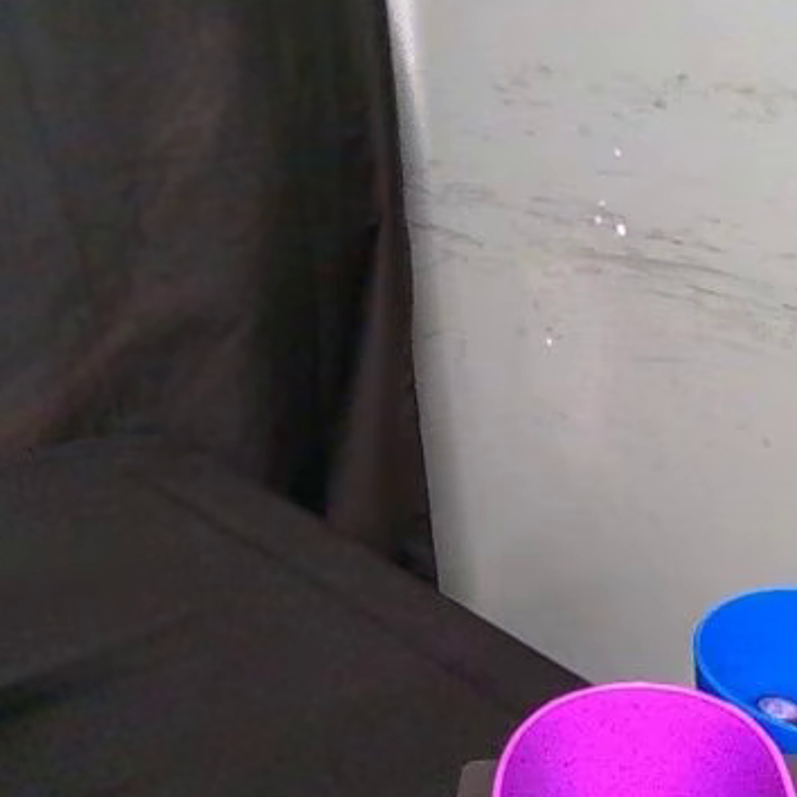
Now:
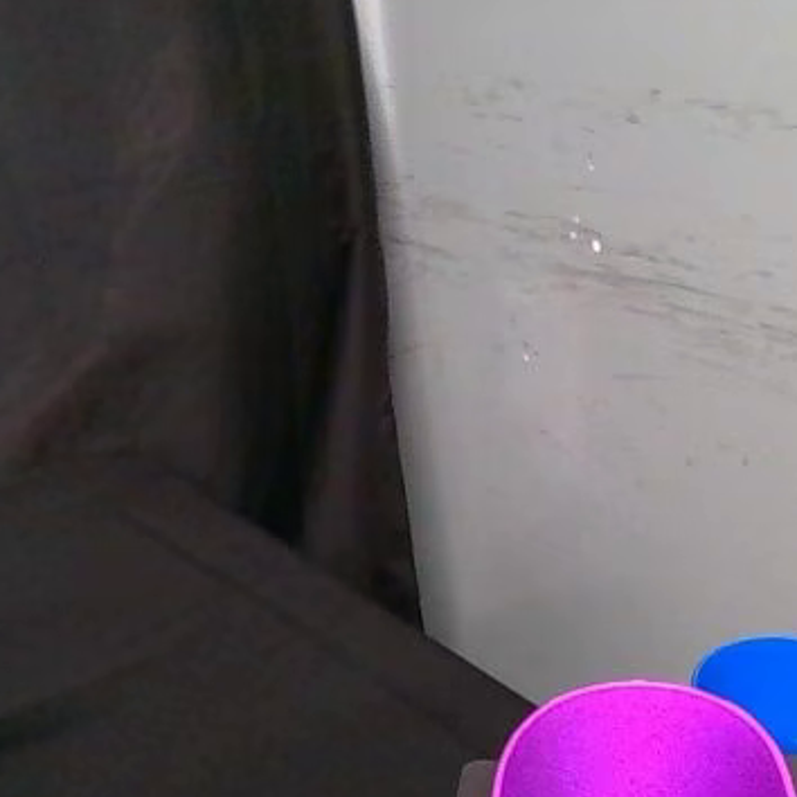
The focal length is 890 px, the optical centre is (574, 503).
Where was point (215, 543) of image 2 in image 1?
[246, 514]
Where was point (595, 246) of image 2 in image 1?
[620, 230]
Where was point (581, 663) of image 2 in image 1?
[599, 644]
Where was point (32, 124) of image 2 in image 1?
[72, 105]
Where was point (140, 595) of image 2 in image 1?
[176, 561]
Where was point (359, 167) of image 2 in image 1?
[386, 153]
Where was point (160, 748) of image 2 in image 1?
[201, 702]
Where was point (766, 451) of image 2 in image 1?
[787, 431]
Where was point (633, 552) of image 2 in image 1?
[653, 533]
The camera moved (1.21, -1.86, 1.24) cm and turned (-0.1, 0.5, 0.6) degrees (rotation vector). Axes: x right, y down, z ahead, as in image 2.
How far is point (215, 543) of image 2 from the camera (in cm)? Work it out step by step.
In image 1: (246, 514)
Lens distortion: small
Corrected for the turn = (246, 514) rotated by (0.1, -0.5, -0.6) degrees = (237, 516)
Shift in y = 516 - 543 = -27 px
Pixels from centre = 516 - 503 = 13 px
Depth = (focal length * move down - pixels from centre * move ahead) / shift = (890 * (-1.86) - 13 * 1.24) / (-27) = (-1655.4 - 16.12) / (-27) = -1671.52 / (-27) = 61.9 cm
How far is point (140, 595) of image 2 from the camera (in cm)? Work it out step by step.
In image 1: (176, 561)
Lens distortion: small
Corrected for the turn = (176, 561) rotated by (0.1, -0.5, -0.6) degrees = (167, 564)
Shift in y = 564 - 595 = -31 px
Pixels from centre = 564 - 503 = 61 px
Depth = (focal length * move down - pixels from centre * move ahead) / shift = (890 * (-1.86) - 61 * 1.24) / (-31) = (-1655.4 - 75.64) / (-31) = -1731.04 / (-31) = 55.8 cm
